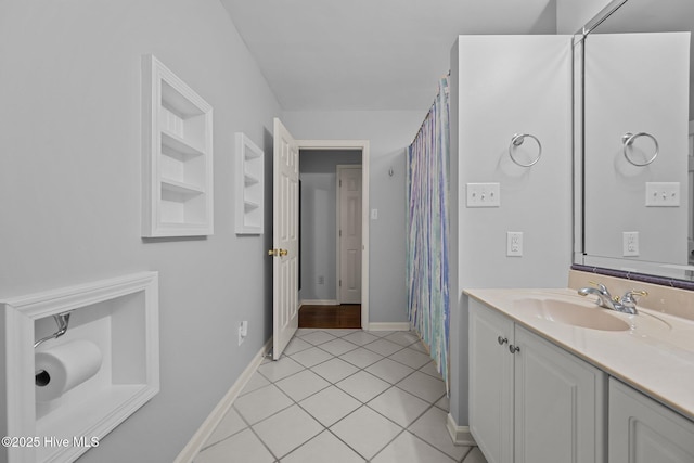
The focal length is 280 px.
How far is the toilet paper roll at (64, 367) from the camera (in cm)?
72.7
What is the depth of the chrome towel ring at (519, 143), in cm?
146.7
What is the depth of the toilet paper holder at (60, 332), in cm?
78.8
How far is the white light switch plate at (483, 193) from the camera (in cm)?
148.4
